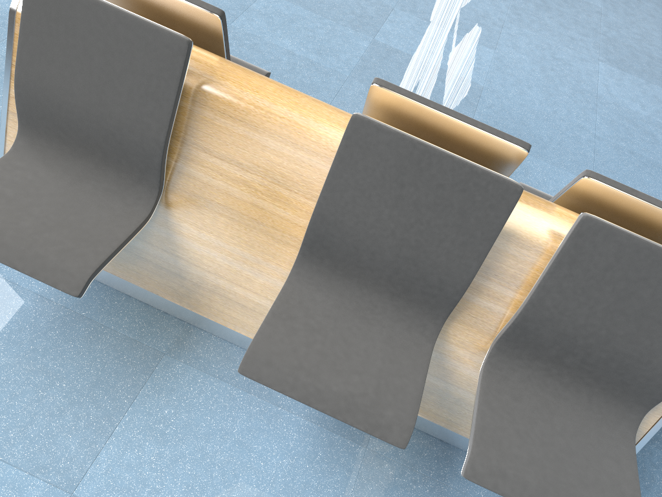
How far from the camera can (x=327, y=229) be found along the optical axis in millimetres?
1655

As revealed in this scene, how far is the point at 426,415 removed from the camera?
6.37ft

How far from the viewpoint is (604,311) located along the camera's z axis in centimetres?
156

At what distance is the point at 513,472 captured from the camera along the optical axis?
1508 millimetres

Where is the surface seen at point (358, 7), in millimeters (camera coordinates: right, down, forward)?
(180, -1576, 3752)

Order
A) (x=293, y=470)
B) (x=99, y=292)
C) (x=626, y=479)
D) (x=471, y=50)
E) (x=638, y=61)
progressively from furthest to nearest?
(x=638, y=61), (x=471, y=50), (x=99, y=292), (x=293, y=470), (x=626, y=479)

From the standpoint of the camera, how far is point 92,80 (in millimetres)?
1628

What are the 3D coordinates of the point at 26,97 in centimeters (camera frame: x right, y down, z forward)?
(-90, -45, 170)

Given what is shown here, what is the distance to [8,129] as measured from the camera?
1.85 m

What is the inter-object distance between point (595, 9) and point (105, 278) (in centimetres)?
453

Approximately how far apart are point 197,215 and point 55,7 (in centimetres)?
69

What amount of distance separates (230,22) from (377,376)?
245 cm

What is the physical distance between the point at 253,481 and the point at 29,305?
3.09 feet

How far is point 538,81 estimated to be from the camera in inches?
147

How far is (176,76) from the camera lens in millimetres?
1569

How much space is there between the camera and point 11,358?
1.78m

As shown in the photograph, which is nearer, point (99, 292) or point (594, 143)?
point (99, 292)

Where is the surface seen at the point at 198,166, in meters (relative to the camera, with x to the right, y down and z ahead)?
(-0.40, -0.25, 1.74)

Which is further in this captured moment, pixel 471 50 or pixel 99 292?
pixel 471 50

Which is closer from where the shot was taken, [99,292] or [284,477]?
[284,477]

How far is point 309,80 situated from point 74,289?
6.38ft

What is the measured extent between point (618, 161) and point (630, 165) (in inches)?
3.1

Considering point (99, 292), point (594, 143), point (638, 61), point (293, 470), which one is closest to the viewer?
point (293, 470)
